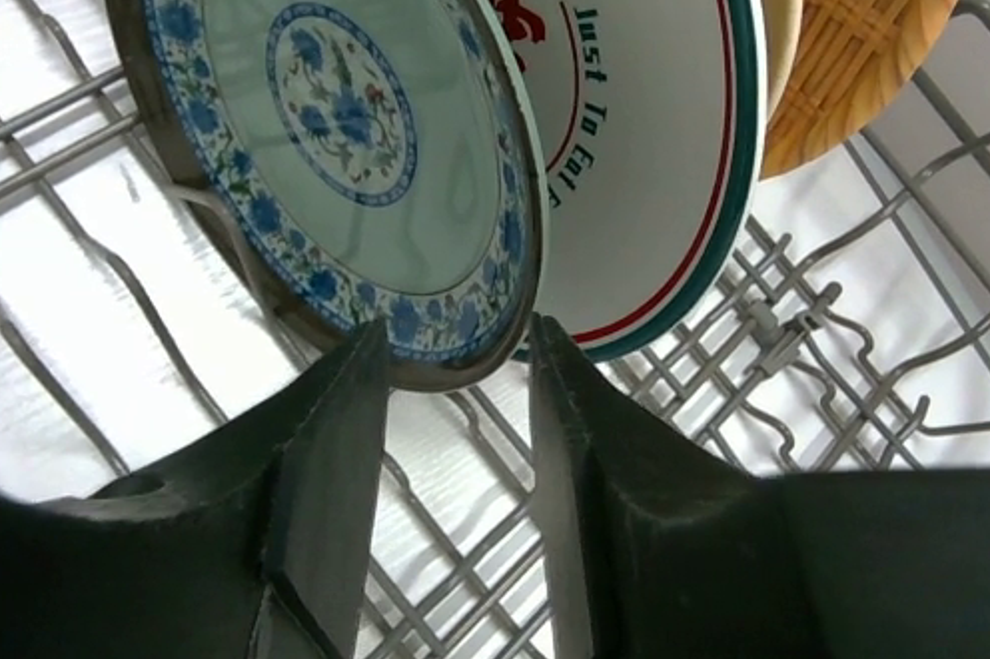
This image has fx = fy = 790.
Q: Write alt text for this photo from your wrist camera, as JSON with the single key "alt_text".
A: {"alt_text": "Two dark gripper fingers reach towards decorated plates standing in a metal wire dish rack."}
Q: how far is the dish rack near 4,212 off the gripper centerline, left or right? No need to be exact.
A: 5 in left.
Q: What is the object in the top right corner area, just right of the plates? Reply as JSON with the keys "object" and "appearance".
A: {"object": "woven item, possibly a basket or wicker plate", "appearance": "light orange-brown, with a woven middle and a smooth wood-like rim"}
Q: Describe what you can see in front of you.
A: Several pieces of tableware stand upright in a metal wire rack, including a pale plate with a blue floral pattern and a white one with red and green bands at its rim. A woven, light brown item is behind them at the upper right. My two dark gripper fingers are in the foreground, pointing towards the lower edge of the floral plate.
